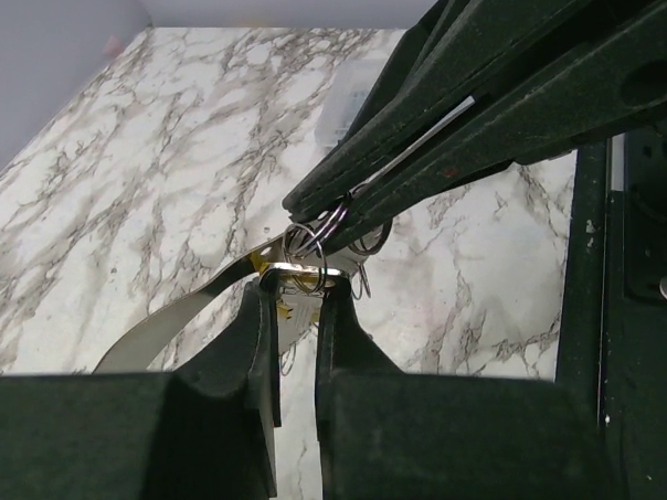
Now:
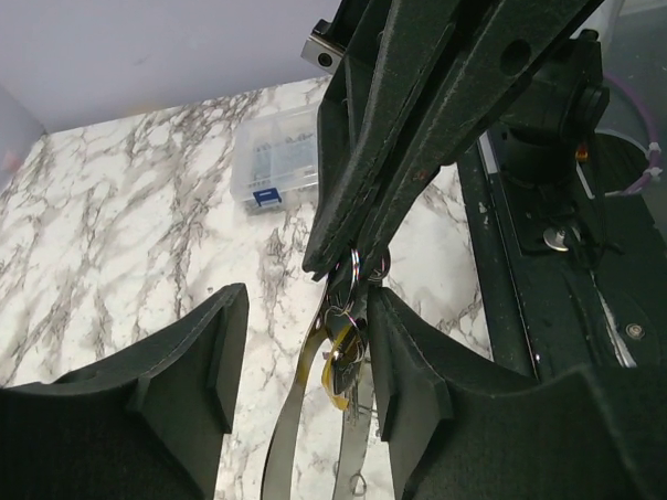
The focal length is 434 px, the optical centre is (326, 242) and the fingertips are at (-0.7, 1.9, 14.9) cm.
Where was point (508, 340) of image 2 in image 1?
[575, 387]
